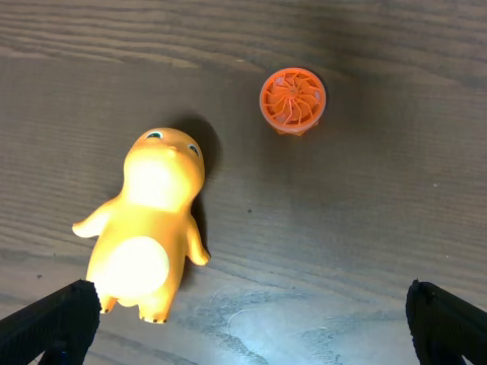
How much more forward travel do the fingers need to be level with the yellow toy, in inches?

~4.7 inches

Operator check: the yellow toy left or right of TCP?

left

